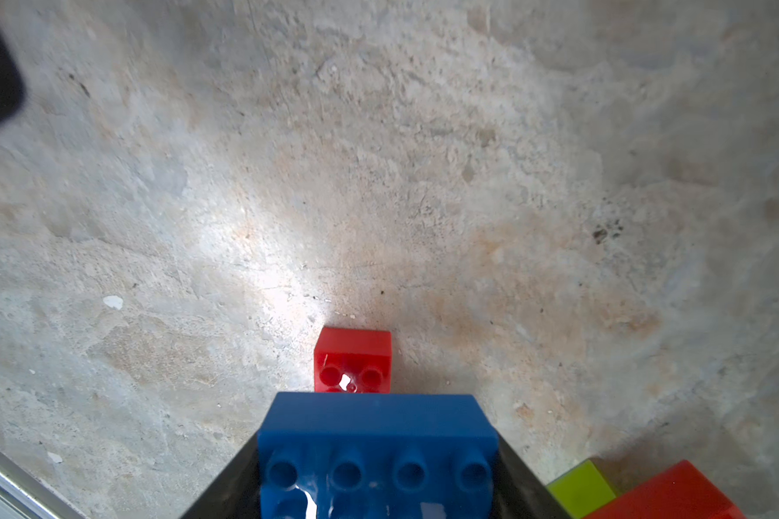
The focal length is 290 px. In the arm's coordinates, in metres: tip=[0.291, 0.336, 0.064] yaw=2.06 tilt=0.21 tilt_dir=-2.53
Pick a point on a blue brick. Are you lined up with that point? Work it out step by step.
Blue brick: at (380, 456)
Spot straight below the gripper: (374, 391)
Offset right in the image ≈ 0.002 m
Offset up in the image ≈ 0.017 m, after correcting for the viewing angle (in raw pixels, the point is below the landing spot)
Image right, in the arm's axes = (cos(yaw), sin(yaw)) = (cos(2.06), sin(2.06)) = (-0.470, 0.883)
Image up, in the arm's axes = (-sin(yaw), cos(yaw)) = (-0.883, -0.470)
Move = offset right × image right + offset up × image up = 0.002 × (-0.470, 0.883) + 0.017 × (-0.883, -0.470) = (-0.016, -0.006) m
Goal = tip + move = (0.291, 0.336) + (-0.016, -0.006) = (0.275, 0.330) m
Distance to move = √((-0.016)² + (-0.006)²) = 0.017 m
Lined up (within 0.02 m)? 0.017 < 0.02, so yes
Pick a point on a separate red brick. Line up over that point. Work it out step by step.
Separate red brick: at (352, 352)
Spot straight below the gripper: (374, 391)
Offset right in the image ≈ -0.009 m
Offset up in the image ≈ 0.014 m
Image right, in the arm's axes = (cos(yaw), sin(yaw)) = (cos(2.06), sin(2.06)) = (-0.470, 0.883)
Image up, in the arm's axes = (-sin(yaw), cos(yaw)) = (-0.883, -0.470)
Move = offset right × image right + offset up × image up = -0.009 × (-0.470, 0.883) + 0.014 × (-0.883, -0.470) = (-0.008, -0.015) m
Goal = tip + move = (0.291, 0.336) + (-0.008, -0.015) = (0.283, 0.321) m
Distance to move = √((-0.008)² + (-0.015)²) = 0.017 m
Lined up before the move (within 0.02 m)? 0.017 < 0.02, so yes
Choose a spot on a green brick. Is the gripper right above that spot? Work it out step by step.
Green brick: at (582, 490)
Spot straight below the gripper: (374, 391)
Offset right in the image ≈ 0.102 m
Offset up in the image ≈ -0.059 m
Image right, in the arm's axes = (cos(yaw), sin(yaw)) = (cos(2.06), sin(2.06)) = (-0.470, 0.883)
Image up, in the arm's axes = (-sin(yaw), cos(yaw)) = (-0.883, -0.470)
Move = offset right × image right + offset up × image up = 0.102 × (-0.470, 0.883) + (-0.059) × (-0.883, -0.470) = (0.004, 0.118) m
Goal = tip + move = (0.291, 0.336) + (0.004, 0.118) = (0.295, 0.454) m
Distance to move = √(0.004² + 0.118²) = 0.118 m
Lined up (within 0.02 m)? 0.118 ≥ 0.02, so no
